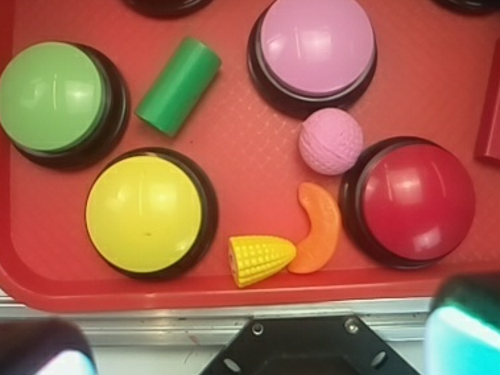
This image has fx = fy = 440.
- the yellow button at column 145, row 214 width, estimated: 7.1cm.
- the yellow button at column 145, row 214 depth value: 25.7cm.
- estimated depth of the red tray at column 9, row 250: 28.7cm.
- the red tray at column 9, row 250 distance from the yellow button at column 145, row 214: 10.9cm.
